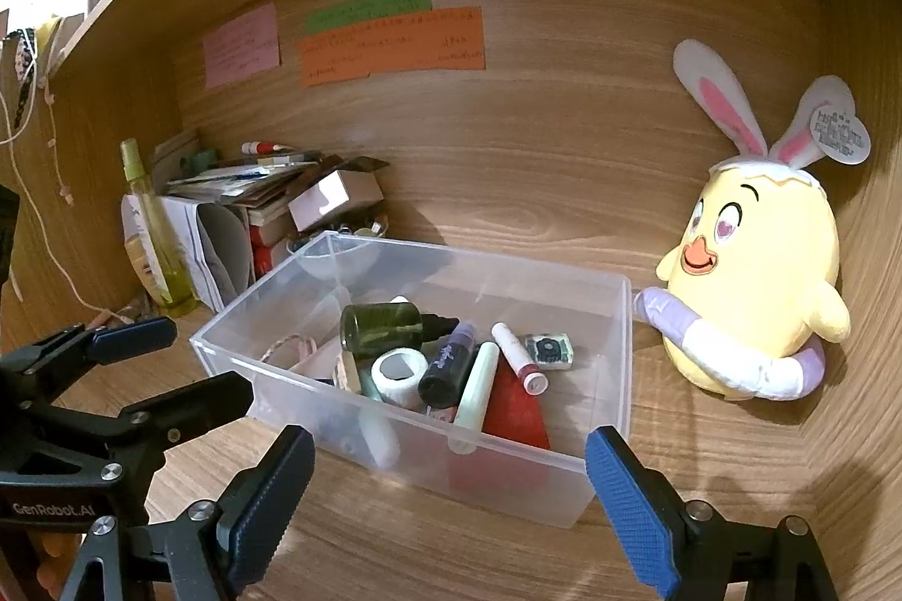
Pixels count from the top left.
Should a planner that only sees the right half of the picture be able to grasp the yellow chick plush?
yes
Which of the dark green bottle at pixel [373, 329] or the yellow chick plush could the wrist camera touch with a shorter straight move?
the yellow chick plush
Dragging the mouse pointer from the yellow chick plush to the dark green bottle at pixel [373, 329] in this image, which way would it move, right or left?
left
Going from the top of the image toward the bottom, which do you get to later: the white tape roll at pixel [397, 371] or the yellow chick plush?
the white tape roll
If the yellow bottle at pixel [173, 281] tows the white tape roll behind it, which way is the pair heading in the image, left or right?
left
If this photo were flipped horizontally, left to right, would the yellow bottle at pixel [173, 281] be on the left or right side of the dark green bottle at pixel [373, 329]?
right
